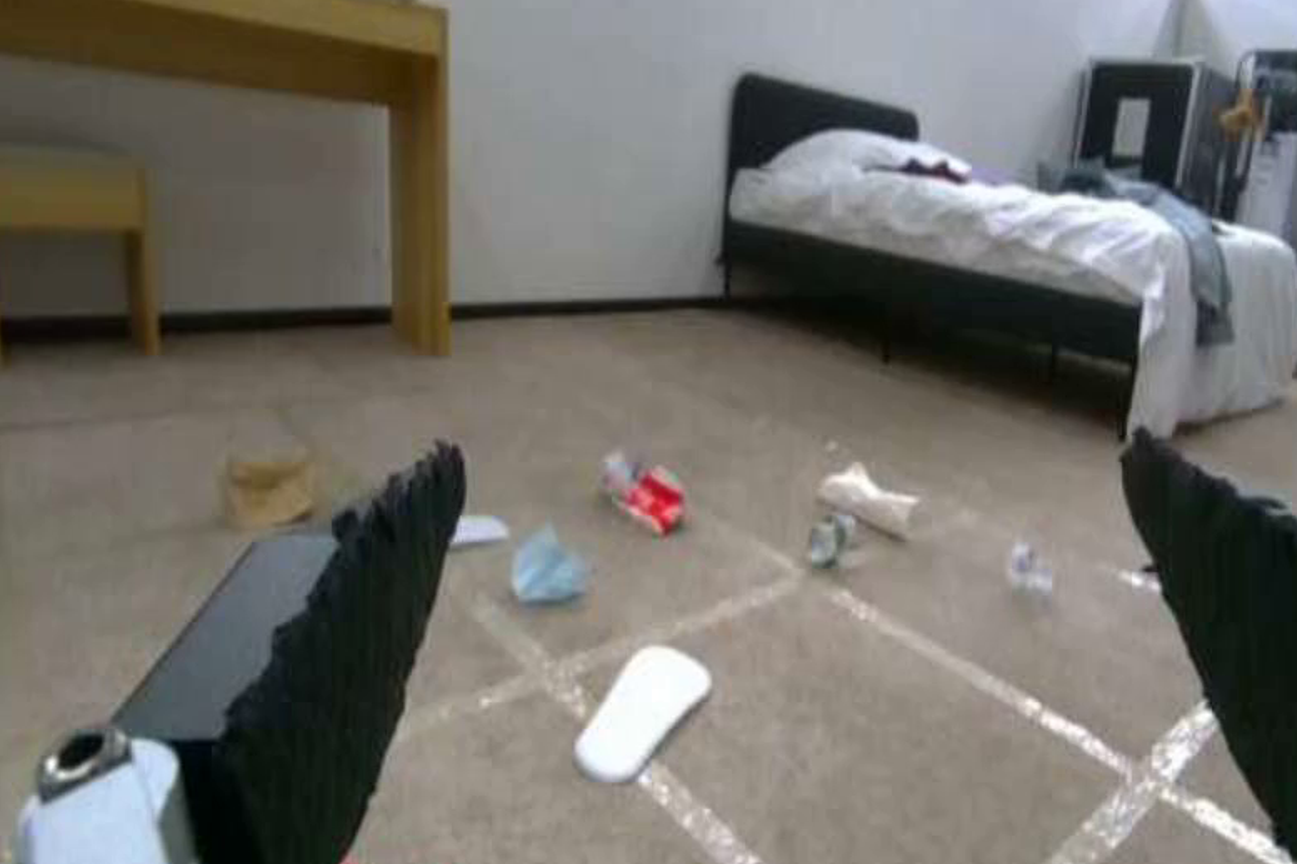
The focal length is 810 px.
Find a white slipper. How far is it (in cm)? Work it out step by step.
Position in the image: (662, 686)
Edges: (610, 690), (665, 738)
Size in pixels = √((665 - 610)² + (738 - 690)²) = 73 px
Physical size ≈ 9.6 cm
Depth = focal length × physical size / size in pixels = 810 × 9.6 / 73 = 106.5 cm
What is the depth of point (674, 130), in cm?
360.4
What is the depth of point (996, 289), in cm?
293.8
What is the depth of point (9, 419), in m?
1.726
